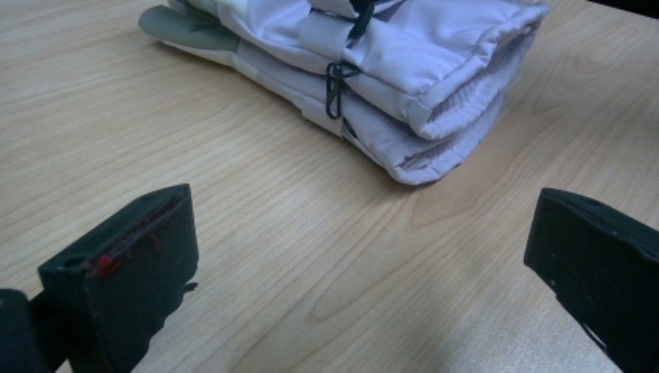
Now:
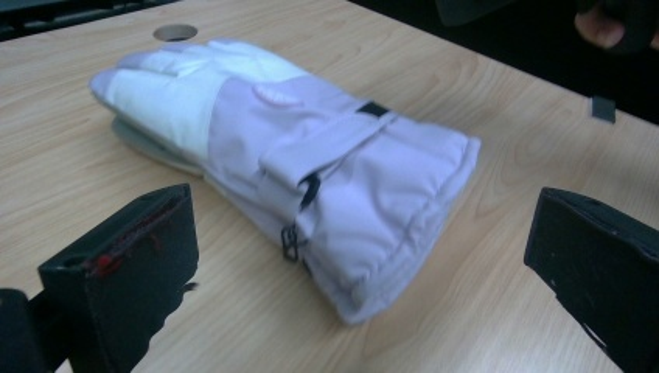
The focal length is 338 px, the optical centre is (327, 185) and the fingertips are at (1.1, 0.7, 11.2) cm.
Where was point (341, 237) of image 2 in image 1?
[398, 51]
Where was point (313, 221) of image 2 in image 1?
[363, 51]
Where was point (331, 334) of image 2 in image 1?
[376, 203]
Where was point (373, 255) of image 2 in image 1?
[437, 65]
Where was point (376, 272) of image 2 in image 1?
[442, 79]
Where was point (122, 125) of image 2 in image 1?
[153, 11]
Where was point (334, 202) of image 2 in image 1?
[389, 29]
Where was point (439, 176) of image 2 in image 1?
[507, 9]
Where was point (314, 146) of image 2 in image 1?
out of view
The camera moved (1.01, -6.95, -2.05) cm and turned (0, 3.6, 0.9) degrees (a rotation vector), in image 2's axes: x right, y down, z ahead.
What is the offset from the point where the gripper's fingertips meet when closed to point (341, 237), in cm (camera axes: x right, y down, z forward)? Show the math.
In image 1: (398, 51)
Lens distortion: small
Corrected for the turn = (398, 51) rotated by (0, -3.6, -0.9) degrees = (374, 52)
Disparity in y = 52 - 237 = -185 px
Pixels from centre = 52 - 185 = -133 px
Depth = (focal length * move down - pixels from centre * move ahead) / disparity = (338 * (-6.95) - (-133) * (-2.05)) / (-185) = (-2349.1 - 272.65) / (-185) = -2621.75 / (-185) = 14.2 cm
Right of the camera = (x - centre x) * depth / focal length = (341 - 327) * 14.2 / 338 = 0.6 cm
Down from the camera = (y - centre y) * depth / focal length = (237 - 185) * 14.2 / 338 = 2.2 cm
From the fingertips = (right, down, depth) - fingertips = (0.6, 2.2, 14.2) - (1.1, 0.7, 11.2) = (-0.5, 1.5, 3.0) cm
If I closed now, would that point be between the fingertips? no
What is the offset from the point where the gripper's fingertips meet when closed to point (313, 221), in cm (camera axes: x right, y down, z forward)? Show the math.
In image 1: (363, 51)
Lens distortion: small
Corrected for the turn = (363, 51) rotated by (0, -3.6, -0.9) degrees = (340, 51)
Disparity in y = 51 - 221 = -170 px
Pixels from centre = 51 - 185 = -134 px
Depth = (focal length * move down - pixels from centre * move ahead) / disparity = (338 * (-6.95) - (-134) * (-2.05)) / (-170) = (-2349.1 - 274.7) / (-170) = -2623.8 / (-170) = 15.4 cm
Right of the camera = (x - centre x) * depth / focal length = (313 - 327) * 15.4 / 338 = -0.6 cm
Down from the camera = (y - centre y) * depth / focal length = (221 - 185) * 15.4 / 338 = 1.6 cm
From the fingertips = (right, down, depth) - fingertips = (-0.6, 1.6, 15.4) - (1.1, 0.7, 11.2) = (-1.7, 0.9, 4.2) cm
If I closed now, would that point be between the fingertips? no
